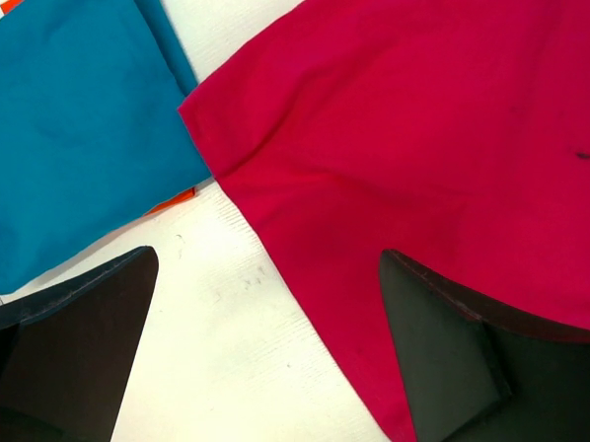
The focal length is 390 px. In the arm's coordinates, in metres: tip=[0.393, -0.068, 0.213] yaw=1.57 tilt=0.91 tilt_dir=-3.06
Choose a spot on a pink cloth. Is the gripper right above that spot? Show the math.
Pink cloth: at (413, 113)
Going straight down, the gripper lands at: (298, 236)
Error right in the picture: about 0.095 m
Error up in the picture: about 0.101 m
Picture right, in the arm's axes = (cos(yaw), sin(yaw)) = (cos(1.57), sin(1.57)) = (0.001, 1.000)
Picture up, in the arm's axes = (-sin(yaw), cos(yaw)) = (-1.000, 0.001)
Move = error right * picture right + error up * picture up = 0.095 * (0.001, 1.000) + 0.101 * (-1.000, 0.001) = (-0.101, 0.095) m
Target = tip + move = (0.393, -0.068) + (-0.101, 0.095) = (0.292, 0.027) m
Length of the move = sqrt((-0.101)^2 + 0.095^2) = 0.139 m
Lined up (within 0.02 m)? 0.139 >= 0.02, so no
